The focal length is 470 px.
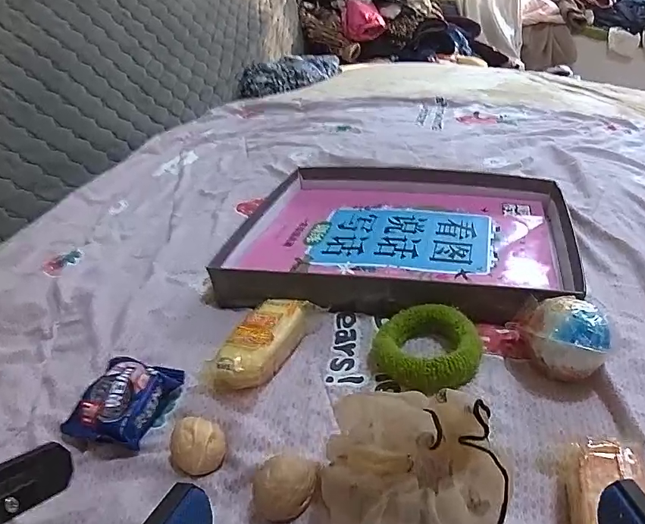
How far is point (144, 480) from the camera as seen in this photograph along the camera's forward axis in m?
0.23

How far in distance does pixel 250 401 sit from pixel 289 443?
0.157 ft

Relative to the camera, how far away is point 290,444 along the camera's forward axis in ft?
0.81

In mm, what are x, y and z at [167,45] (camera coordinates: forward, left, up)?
(1041, 403, 551)

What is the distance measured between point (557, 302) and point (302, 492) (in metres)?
0.19

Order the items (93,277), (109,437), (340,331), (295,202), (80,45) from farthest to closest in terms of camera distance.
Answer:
(80,45)
(295,202)
(93,277)
(340,331)
(109,437)

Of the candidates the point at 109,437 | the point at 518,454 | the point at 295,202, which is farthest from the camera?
the point at 295,202

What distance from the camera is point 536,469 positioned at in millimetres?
202

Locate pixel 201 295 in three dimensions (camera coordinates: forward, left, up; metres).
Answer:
(0.410, 0.110, -0.027)

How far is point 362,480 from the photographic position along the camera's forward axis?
0.595 feet

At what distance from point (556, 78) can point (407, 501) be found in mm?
1600

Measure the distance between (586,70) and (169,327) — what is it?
9.346 ft

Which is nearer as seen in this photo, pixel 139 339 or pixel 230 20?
pixel 139 339

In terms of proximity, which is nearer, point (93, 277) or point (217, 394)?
point (217, 394)

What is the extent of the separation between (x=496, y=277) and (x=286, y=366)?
0.19 metres

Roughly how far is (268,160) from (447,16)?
191.3 cm

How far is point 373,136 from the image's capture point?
2.376 feet

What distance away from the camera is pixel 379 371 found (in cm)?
29.4

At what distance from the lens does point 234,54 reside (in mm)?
1307

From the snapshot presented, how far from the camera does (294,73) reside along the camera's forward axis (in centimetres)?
132.8

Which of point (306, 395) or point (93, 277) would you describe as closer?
point (306, 395)

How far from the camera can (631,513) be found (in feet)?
0.24

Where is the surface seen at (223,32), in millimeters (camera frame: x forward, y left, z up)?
(1251, 317, 689)
